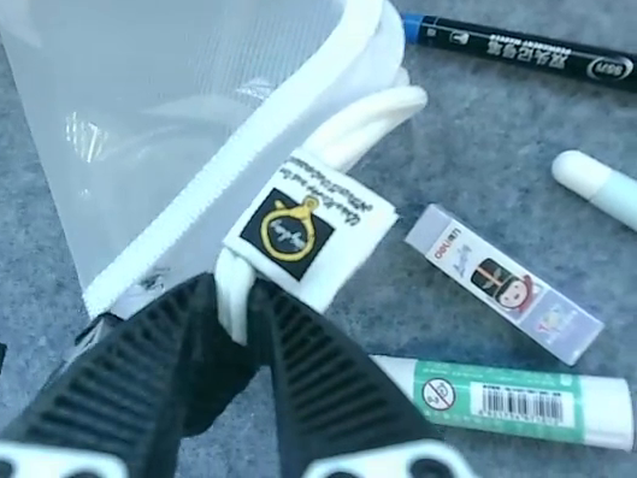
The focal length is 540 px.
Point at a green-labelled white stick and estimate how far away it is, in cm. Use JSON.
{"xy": [505, 401], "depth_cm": 16.3}
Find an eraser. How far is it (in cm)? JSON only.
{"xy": [502, 282], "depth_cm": 16.5}
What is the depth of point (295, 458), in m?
0.080
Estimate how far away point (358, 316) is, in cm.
20.1
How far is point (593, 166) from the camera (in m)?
0.164
